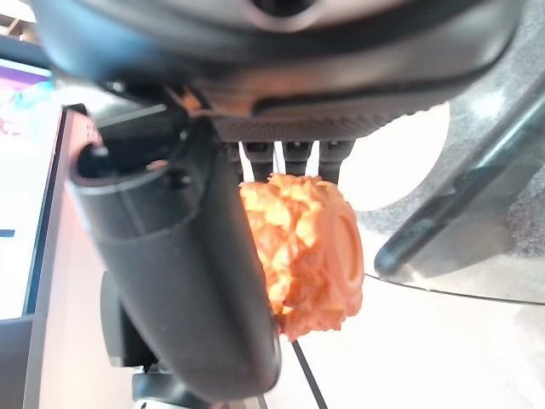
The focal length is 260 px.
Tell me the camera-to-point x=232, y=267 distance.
0.060 metres.
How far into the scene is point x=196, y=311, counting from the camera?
0.059 metres.
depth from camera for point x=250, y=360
0.075 metres.
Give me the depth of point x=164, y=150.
0.052 metres.
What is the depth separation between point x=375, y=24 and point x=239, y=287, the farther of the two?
0.023 metres.
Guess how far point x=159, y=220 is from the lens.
0.047 metres.
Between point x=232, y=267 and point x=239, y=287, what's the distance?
0.007 metres.
